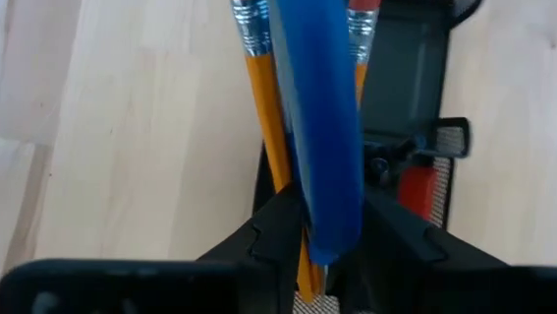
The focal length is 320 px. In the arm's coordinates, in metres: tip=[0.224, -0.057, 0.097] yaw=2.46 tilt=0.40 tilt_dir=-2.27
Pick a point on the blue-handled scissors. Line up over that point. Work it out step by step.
Blue-handled scissors: pixel (315, 107)
Where the gripper would land: (317, 196)
Offset right in the picture ≈ -0.005 m
Offset up in the picture ≈ 0.023 m
Picture right, in the arm's axes = (cos(yaw), sin(yaw)) = (cos(2.46), sin(2.46)) = (-0.777, 0.630)
Picture up, in the arm's axes = (-sin(yaw), cos(yaw)) = (-0.630, -0.777)
Move = offset right × picture right + offset up × picture up = -0.005 × (-0.777, 0.630) + 0.023 × (-0.630, -0.777) = (-0.011, -0.021) m
Goal = tip + move = (0.224, -0.057) + (-0.011, -0.021) = (0.213, -0.078) m
Distance to move = √((-0.011)² + (-0.021)²) = 0.024 m
Already lined up (within 0.02 m)? 0.024 ≥ 0.02, so no
